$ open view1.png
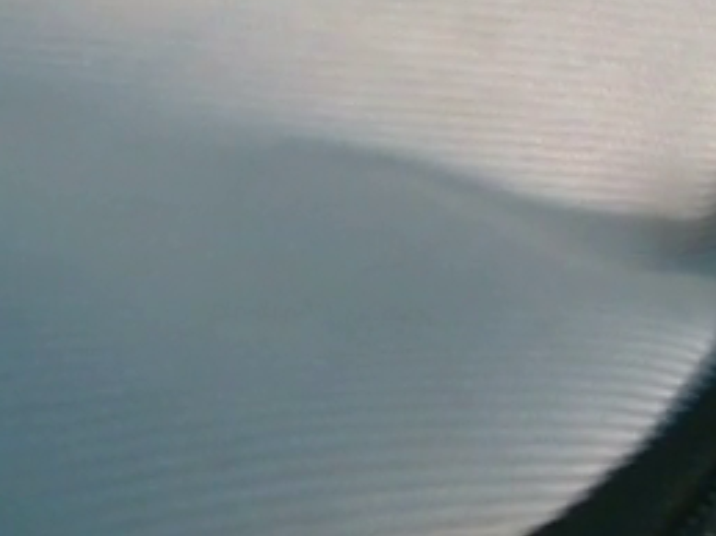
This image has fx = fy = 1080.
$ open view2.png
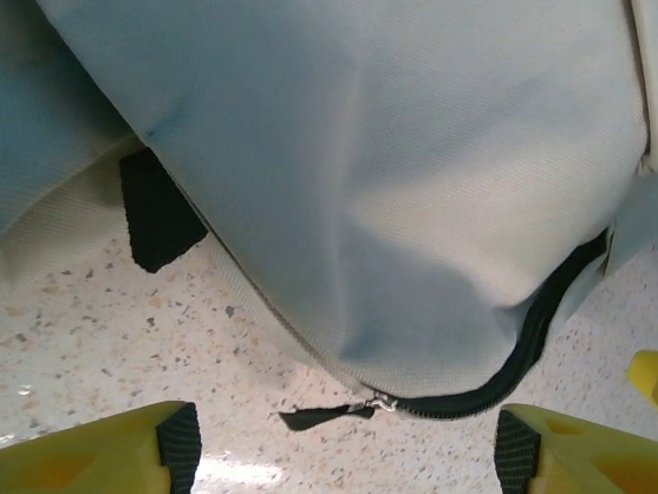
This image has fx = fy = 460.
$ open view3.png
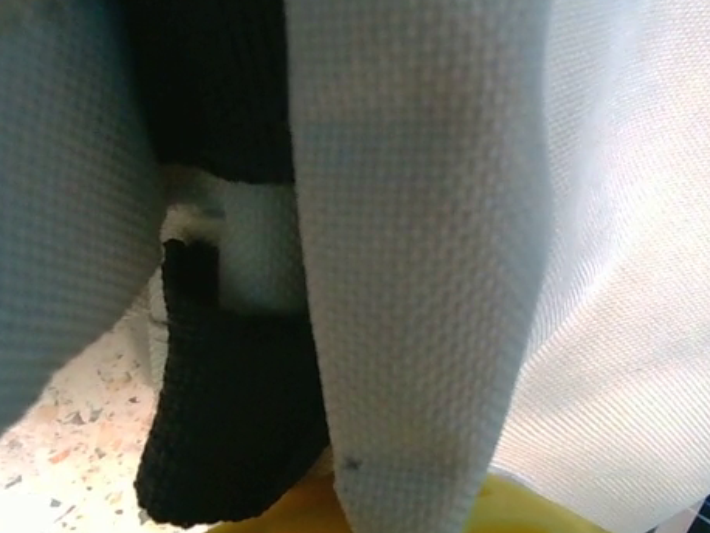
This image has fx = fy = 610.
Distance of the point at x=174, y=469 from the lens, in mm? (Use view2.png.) 82 mm
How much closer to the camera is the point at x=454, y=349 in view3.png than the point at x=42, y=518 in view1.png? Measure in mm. 22 mm
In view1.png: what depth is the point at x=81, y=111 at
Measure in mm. 107 mm
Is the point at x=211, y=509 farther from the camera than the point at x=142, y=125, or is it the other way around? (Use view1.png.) The point at x=142, y=125
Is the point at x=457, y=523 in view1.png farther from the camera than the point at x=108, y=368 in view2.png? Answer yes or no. No
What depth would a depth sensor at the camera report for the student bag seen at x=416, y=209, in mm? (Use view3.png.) 52 mm
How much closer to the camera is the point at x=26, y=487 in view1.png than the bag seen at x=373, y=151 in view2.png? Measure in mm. 58 mm
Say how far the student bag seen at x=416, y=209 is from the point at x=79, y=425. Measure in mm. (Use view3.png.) 79 mm
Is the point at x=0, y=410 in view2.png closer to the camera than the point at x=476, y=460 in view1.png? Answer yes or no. No
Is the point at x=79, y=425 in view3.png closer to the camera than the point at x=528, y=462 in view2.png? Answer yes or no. No
